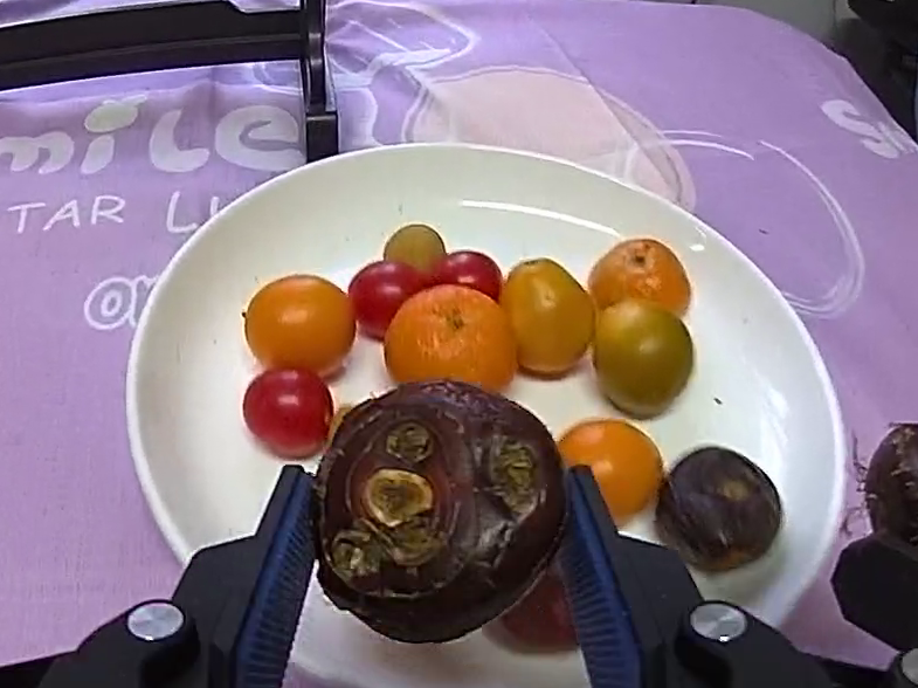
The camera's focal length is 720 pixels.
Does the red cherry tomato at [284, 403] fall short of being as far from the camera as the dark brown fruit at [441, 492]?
no
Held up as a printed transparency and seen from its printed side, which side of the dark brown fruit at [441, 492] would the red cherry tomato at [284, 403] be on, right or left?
left
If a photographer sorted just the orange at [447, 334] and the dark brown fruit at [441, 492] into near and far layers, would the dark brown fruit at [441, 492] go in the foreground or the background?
the foreground
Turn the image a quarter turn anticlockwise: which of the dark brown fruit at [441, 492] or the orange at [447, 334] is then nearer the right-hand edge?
the dark brown fruit
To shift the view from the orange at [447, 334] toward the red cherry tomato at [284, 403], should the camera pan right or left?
left
